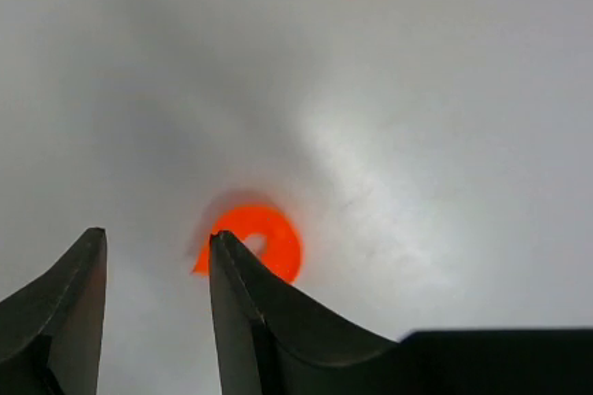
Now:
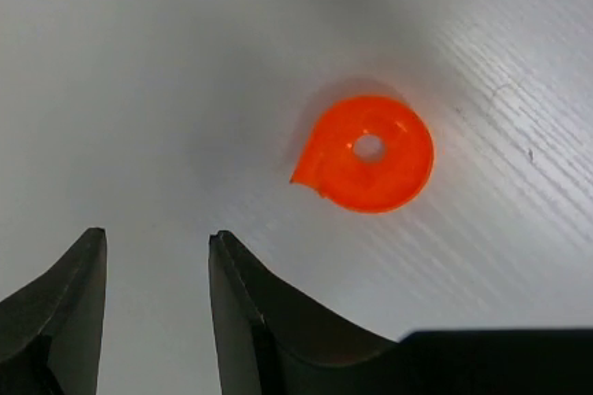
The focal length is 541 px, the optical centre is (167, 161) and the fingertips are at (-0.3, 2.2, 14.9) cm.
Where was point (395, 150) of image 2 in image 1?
[275, 249]
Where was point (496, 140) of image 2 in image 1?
[347, 245]
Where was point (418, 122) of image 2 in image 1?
[291, 229]
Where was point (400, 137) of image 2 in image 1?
[278, 239]
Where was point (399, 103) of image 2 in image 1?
[276, 212]
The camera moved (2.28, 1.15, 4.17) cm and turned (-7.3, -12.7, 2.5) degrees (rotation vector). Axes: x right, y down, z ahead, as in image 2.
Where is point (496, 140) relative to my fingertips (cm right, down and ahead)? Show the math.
Same point in image 1: (347, 245)
Lens distortion: small
With the camera's turn undone = (347, 245) rotated by (7.3, 12.7, -2.5) degrees = (493, 169)
Disparity in y = 169 - 140 = 29 px
Pixels from centre = 169 - 161 = 8 px
Depth = (focal length * move down - pixels from centre * move ahead) / disparity = (541 * 1.15 - 8 * 4.17) / 29 = (622.15 - 33.36) / 29 = 588.79 / 29 = 20.3 cm
Right of the camera ~ 12.5 cm
Down from the camera ~ -0.8 cm
From the fingertips = (right, down, depth) - fingertips = (12.5, -0.8, 20.3) - (-0.3, 2.2, 14.9) = (12.8, -3.0, 5.4) cm
Between the fingers? no
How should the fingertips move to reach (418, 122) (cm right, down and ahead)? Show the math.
Same point in image 1: (291, 229)
Lens distortion: small
With the camera's turn undone = (291, 229) rotated by (7.3, 12.7, -2.5) degrees = (427, 154)
Disparity in y = 154 - 122 = 32 px
Pixels from centre = 154 - 161 = -7 px
Depth = (focal length * move down - pixels from centre * move ahead) / disparity = (541 * 1.15 - (-7) * 4.17) / 32 = (622.15 - (-29.19)) / 32 = 651.34 / 32 = 20.4 cm
Right of the camera = (x - centre x) * depth / focal length = (418 - 167) * 20.4 / 541 = 9.5 cm
Down from the camera = (y - centre y) * depth / focal length = (122 - 161) * 20.4 / 541 = -1.5 cm
From the fingertips = (right, down, depth) - fingertips = (9.5, -1.5, 20.4) - (-0.3, 2.2, 14.9) = (9.8, -3.7, 5.5) cm
Between the fingers? no
